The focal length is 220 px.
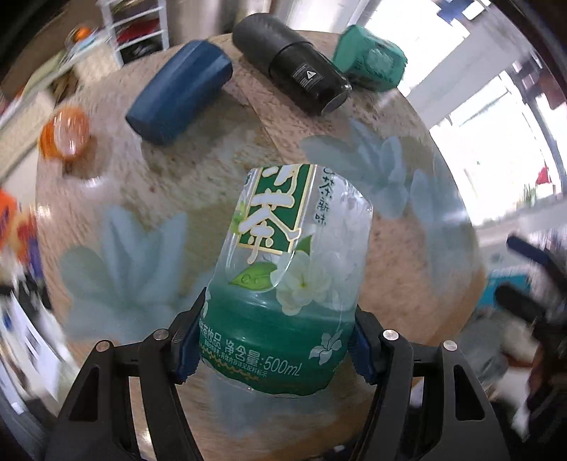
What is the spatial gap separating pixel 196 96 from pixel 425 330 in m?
0.416

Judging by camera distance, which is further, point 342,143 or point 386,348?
point 342,143

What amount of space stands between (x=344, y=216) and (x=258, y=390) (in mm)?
70

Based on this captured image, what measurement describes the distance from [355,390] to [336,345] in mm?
212

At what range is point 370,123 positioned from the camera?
0.892ft

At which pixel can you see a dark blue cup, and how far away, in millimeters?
[179,92], 167 millimeters

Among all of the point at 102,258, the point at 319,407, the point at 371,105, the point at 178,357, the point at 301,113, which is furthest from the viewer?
the point at 371,105

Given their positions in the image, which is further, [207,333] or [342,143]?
[342,143]

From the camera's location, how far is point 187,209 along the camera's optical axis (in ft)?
0.644

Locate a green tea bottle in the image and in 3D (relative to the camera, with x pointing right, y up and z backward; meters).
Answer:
(284, 280), at (0.001, -0.013, -0.064)

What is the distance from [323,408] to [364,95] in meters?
0.450

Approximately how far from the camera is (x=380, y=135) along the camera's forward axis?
0.891 ft

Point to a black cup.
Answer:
(294, 64)

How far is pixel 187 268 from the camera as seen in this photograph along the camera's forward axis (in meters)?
0.188

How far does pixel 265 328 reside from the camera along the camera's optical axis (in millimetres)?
61

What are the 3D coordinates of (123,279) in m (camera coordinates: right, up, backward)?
(-0.152, -0.043, -0.170)

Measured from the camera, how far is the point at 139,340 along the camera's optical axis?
16.3 centimetres

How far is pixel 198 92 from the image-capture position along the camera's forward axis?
0.614 ft

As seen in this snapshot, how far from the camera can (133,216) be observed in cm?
18.2

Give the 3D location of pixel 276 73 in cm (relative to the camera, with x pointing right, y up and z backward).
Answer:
(-0.3, 20.7, -22.2)
